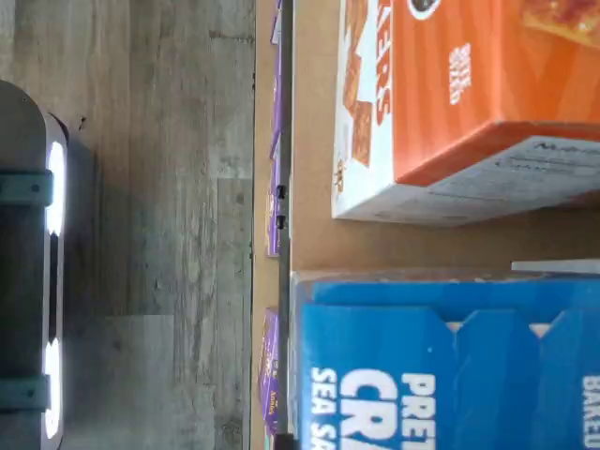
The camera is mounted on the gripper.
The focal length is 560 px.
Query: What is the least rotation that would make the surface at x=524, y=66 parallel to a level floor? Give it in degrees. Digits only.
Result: 16
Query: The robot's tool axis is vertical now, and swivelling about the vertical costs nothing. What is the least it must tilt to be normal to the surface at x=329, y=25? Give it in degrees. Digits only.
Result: 0
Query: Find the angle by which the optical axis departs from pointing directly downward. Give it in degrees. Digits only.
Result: 7
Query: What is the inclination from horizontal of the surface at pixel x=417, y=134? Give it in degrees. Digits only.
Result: 89
